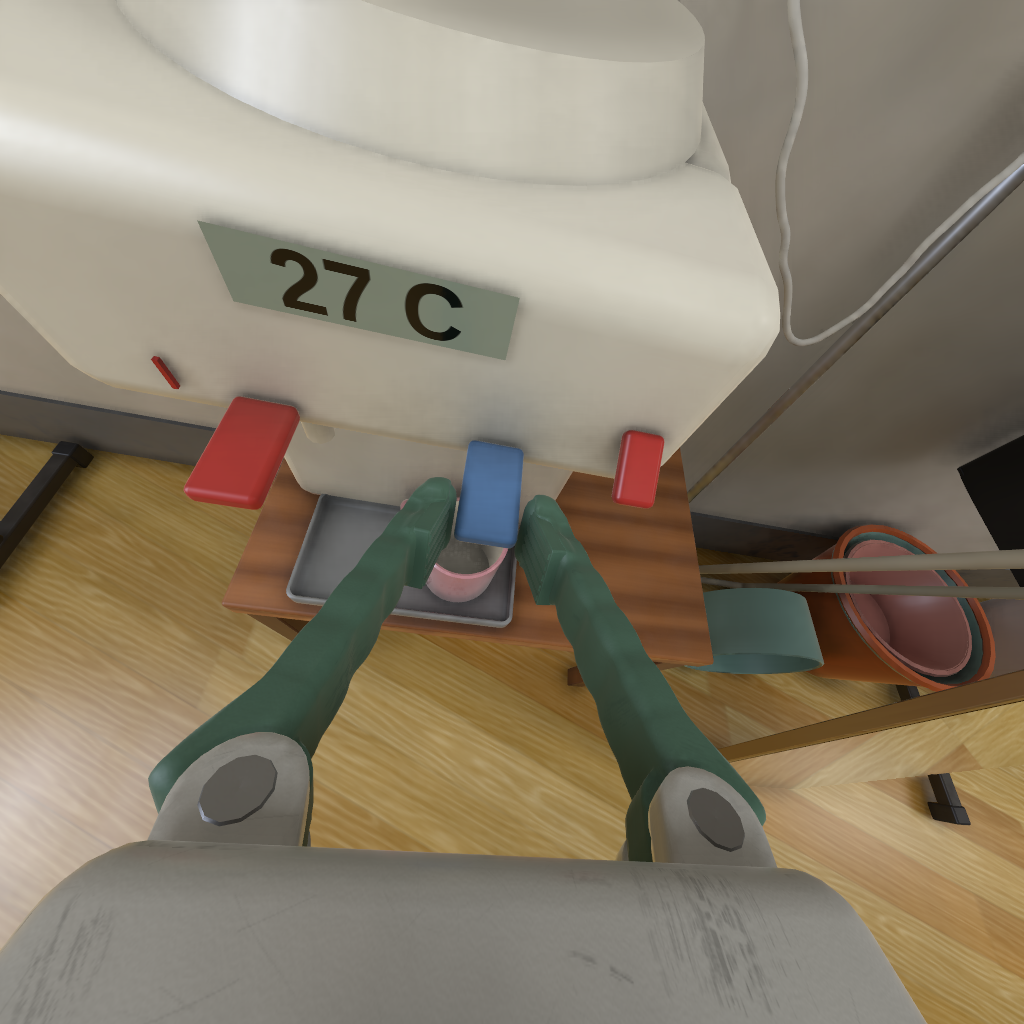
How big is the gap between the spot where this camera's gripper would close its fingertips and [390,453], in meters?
0.208

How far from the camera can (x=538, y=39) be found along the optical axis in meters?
0.116

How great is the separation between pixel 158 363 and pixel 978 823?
1.509 metres

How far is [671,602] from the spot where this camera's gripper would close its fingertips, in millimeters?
372

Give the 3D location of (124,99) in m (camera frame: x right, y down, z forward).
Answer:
(-0.102, -0.109, 0.104)

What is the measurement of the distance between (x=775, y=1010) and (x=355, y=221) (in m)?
0.167

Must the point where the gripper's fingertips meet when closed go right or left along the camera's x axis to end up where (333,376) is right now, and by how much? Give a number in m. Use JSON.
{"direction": "left", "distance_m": 0.059}

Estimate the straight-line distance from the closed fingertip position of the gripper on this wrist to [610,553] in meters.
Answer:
0.339

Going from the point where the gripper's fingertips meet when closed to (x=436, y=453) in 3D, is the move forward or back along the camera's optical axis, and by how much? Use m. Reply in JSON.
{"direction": "forward", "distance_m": 0.170}

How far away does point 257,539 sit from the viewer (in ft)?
1.346

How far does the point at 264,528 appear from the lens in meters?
0.417

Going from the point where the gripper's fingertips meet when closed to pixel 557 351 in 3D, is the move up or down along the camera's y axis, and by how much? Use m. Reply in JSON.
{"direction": "up", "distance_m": 0.059}

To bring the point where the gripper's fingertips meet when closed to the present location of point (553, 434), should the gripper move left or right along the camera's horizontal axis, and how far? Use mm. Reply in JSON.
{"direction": "right", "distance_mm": 30}

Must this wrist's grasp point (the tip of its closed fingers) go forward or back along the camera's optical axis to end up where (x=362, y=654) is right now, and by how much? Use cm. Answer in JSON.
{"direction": "back", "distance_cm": 7.2}

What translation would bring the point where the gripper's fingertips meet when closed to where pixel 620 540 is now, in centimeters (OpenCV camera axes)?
(14.7, 3.2, 32.1)

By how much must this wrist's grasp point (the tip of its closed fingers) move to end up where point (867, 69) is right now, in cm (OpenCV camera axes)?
(27.9, -33.8, 12.2)

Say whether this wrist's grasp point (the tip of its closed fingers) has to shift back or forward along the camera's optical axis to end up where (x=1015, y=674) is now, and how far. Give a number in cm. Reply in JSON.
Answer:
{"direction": "forward", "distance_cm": 12.7}

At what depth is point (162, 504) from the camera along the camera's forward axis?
814 mm

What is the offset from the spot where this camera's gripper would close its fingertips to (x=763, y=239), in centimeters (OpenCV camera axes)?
(26.7, -28.1, 22.7)

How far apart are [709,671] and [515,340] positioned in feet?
3.144
